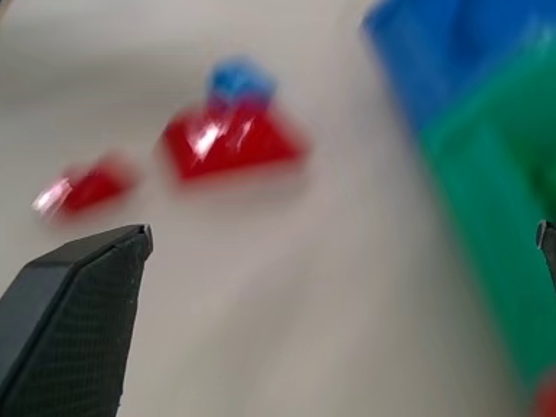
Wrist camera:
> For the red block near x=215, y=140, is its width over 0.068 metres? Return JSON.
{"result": false}
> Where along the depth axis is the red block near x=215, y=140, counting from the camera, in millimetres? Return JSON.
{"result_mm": 260}
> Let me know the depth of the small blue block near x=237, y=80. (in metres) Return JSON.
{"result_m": 0.296}
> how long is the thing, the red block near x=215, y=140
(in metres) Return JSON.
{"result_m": 0.060}
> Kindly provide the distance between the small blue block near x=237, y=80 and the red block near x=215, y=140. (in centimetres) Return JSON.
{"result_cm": 5.0}
